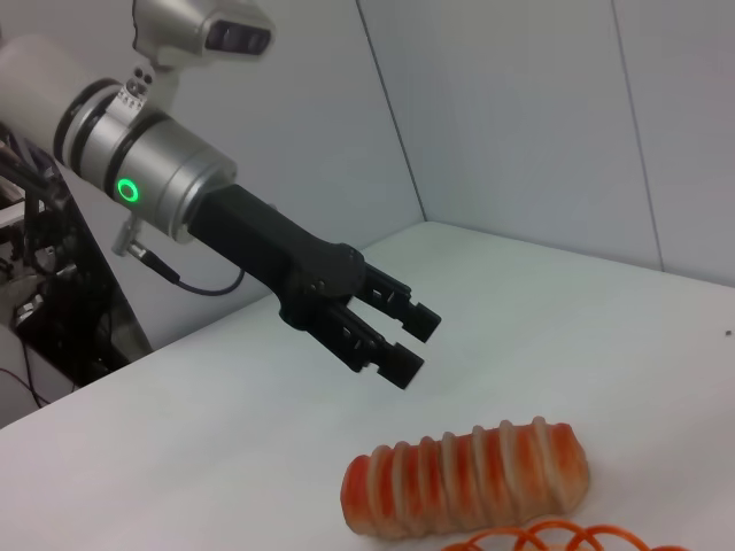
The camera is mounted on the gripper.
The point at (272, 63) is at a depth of 84 cm.
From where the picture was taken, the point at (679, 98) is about 52 cm away.
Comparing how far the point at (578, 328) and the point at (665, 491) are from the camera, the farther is the point at (578, 328).
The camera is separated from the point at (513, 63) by 66 cm.
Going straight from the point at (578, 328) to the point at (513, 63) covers 26 cm.
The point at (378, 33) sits 86 cm from the camera.
